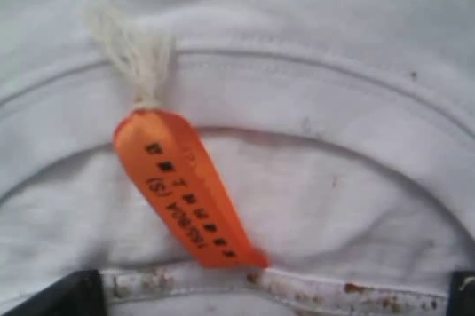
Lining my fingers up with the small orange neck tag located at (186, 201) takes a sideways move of 2.2 centimeters to the left.
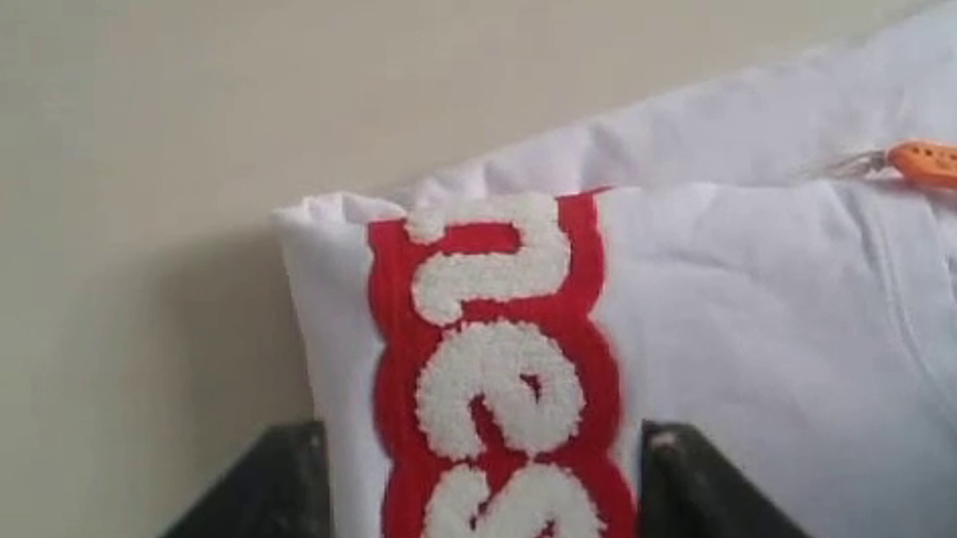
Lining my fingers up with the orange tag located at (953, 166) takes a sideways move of 14.9 centimeters to the right.
